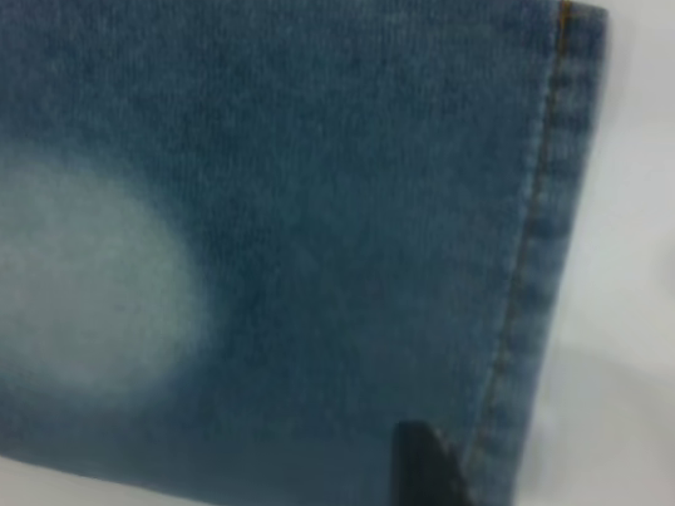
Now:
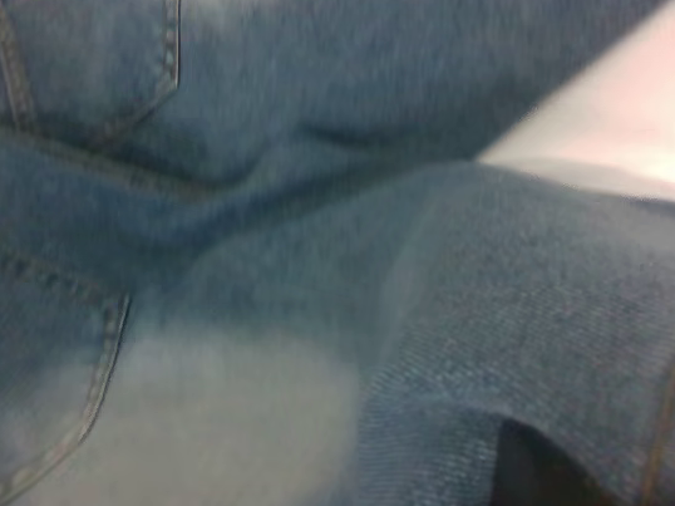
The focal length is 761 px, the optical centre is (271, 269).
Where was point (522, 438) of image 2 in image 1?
on the gripper
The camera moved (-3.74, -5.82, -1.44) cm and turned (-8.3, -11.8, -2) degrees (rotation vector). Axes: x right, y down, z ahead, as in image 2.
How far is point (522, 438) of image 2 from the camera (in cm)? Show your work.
In image 1: it moves with the camera, so can't triangulate
Depth ≈ 10.7 cm
